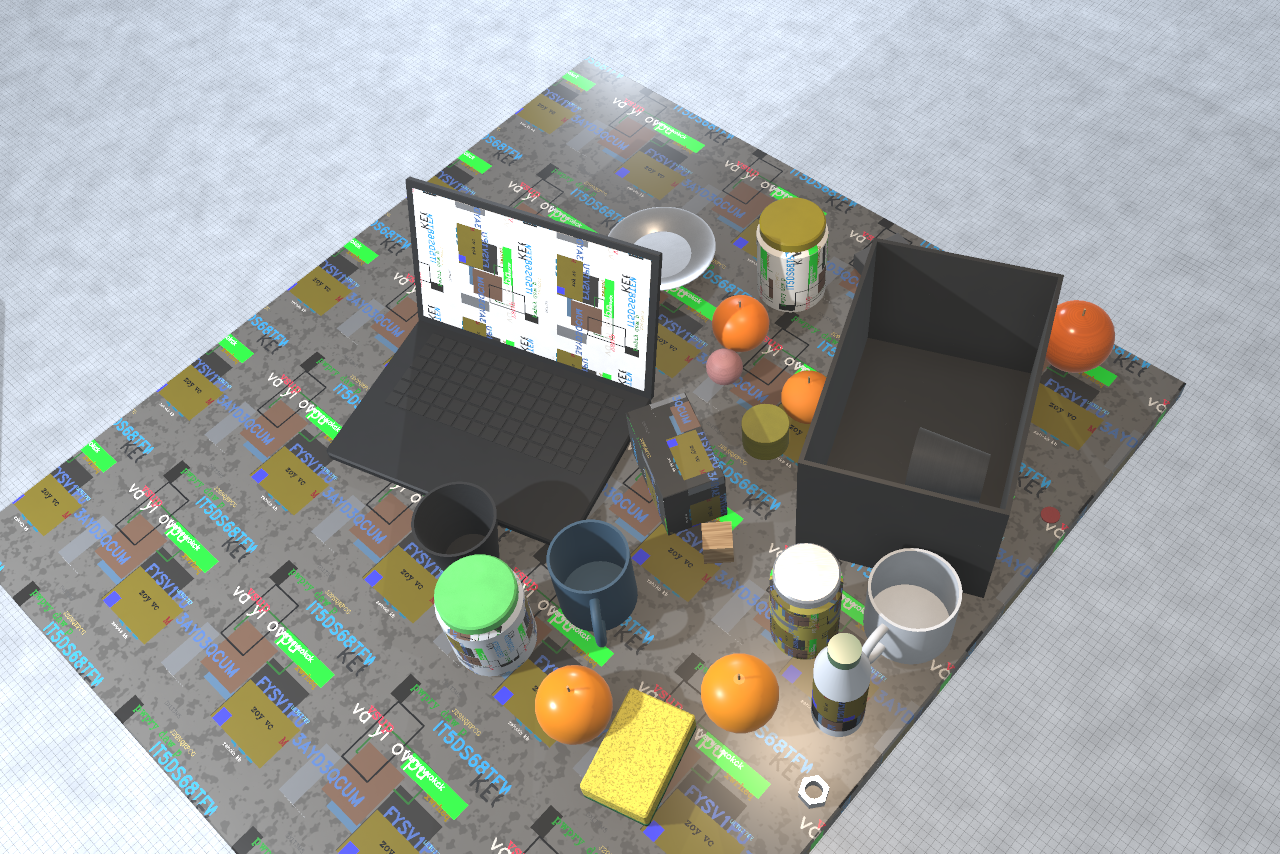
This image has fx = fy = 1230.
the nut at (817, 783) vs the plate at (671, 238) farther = the plate
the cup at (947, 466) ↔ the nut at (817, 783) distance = 1 ft
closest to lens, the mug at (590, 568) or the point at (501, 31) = the mug at (590, 568)
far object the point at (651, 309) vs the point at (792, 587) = the point at (651, 309)
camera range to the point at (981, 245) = 8 ft
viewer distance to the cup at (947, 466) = 4 ft
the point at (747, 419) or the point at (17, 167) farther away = the point at (17, 167)
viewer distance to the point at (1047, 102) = 8 ft
